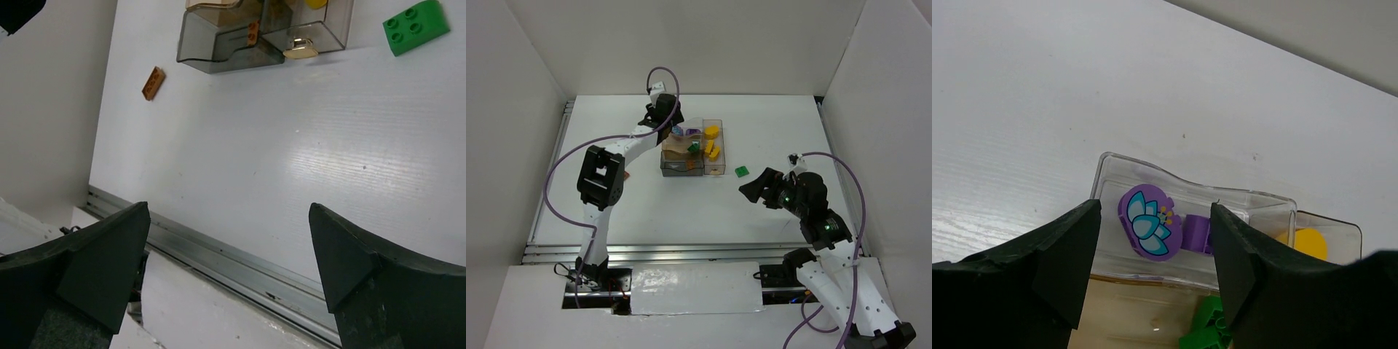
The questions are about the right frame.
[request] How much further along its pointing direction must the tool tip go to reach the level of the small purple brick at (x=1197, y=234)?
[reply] About 3.7 centimetres along the axis.
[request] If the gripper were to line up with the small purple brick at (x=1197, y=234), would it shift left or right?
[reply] Right, no doubt.
